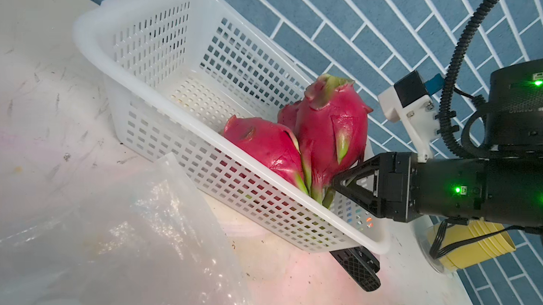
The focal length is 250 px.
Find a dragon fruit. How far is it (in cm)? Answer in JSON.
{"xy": [333, 120], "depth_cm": 27.3}
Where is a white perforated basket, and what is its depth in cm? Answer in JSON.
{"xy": [190, 65], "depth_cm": 38.2}
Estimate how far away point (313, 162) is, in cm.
30.2
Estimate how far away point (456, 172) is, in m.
0.21
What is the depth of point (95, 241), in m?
0.20
